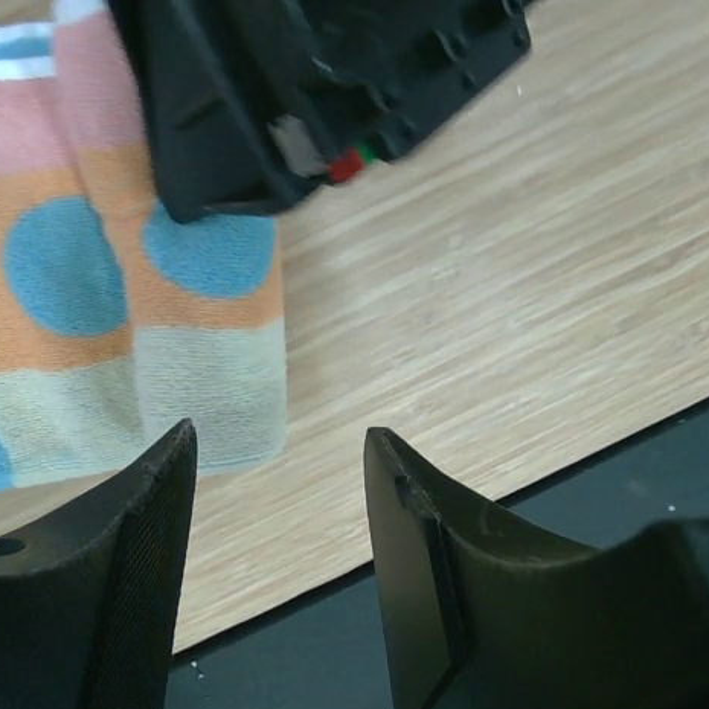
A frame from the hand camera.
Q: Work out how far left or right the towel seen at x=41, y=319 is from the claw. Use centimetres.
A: Left by 8.4 cm
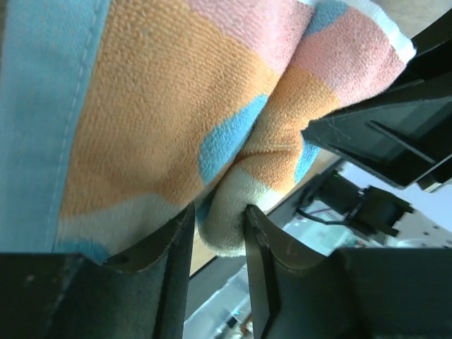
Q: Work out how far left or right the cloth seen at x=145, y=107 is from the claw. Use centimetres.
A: Left by 2.1 cm
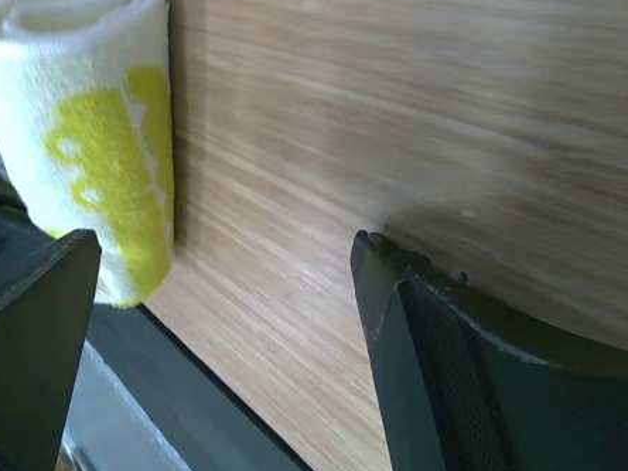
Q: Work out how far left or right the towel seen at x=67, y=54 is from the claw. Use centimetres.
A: Left by 4.8 cm
